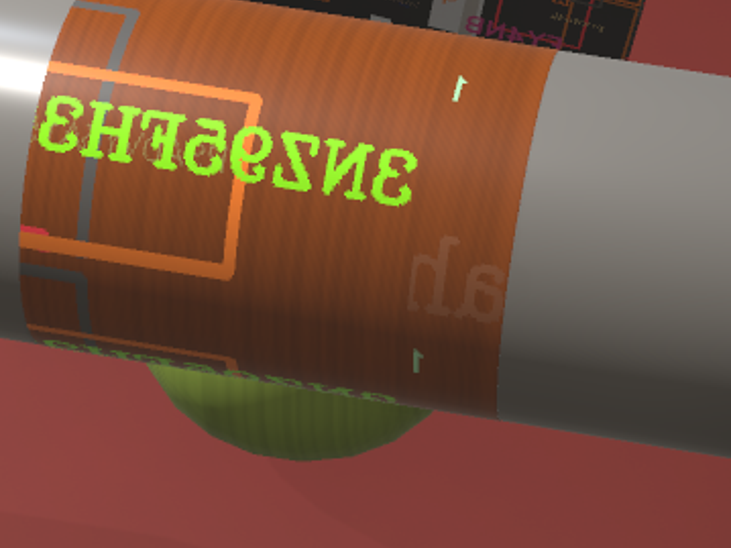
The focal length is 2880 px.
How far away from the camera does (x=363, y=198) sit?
434mm

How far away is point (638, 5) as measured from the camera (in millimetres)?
494

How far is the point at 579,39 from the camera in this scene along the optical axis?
503 mm

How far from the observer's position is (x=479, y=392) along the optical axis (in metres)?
0.446

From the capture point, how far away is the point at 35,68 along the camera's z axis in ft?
1.459

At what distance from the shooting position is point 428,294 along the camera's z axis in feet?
1.428
